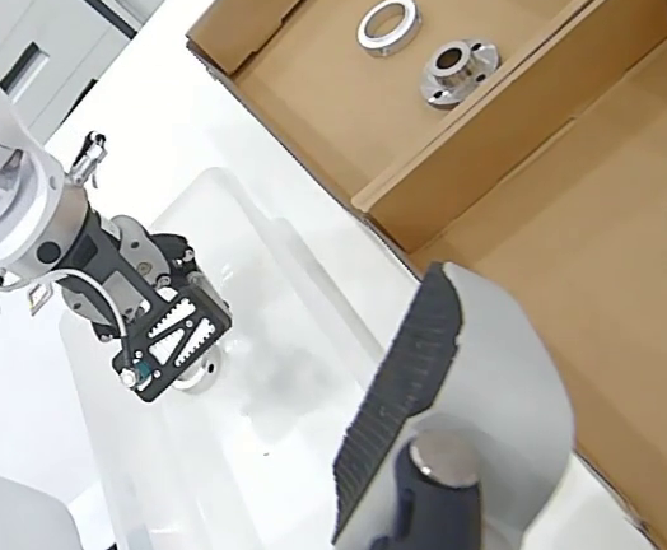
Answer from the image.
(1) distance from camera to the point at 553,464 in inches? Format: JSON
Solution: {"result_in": 3.5}
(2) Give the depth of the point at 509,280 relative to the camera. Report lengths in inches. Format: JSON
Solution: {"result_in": 16.8}
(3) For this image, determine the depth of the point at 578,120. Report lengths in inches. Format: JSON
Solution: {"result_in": 17.8}
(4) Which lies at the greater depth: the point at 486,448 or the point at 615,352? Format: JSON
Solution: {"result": "point at 615,352"}
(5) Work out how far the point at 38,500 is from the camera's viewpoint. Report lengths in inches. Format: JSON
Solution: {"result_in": 21.6}
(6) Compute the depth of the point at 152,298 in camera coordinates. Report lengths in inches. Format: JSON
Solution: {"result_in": 13.2}
